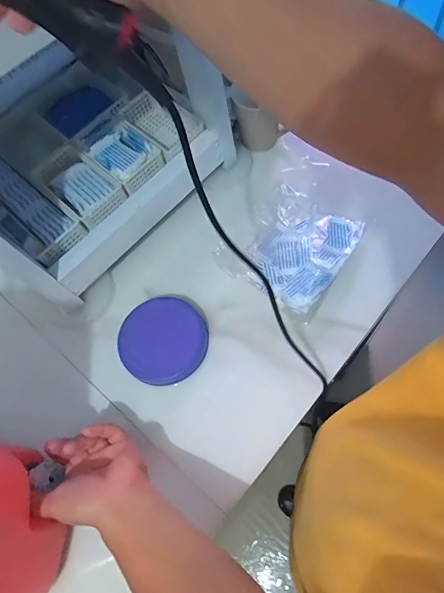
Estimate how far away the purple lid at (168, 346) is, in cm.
54.5
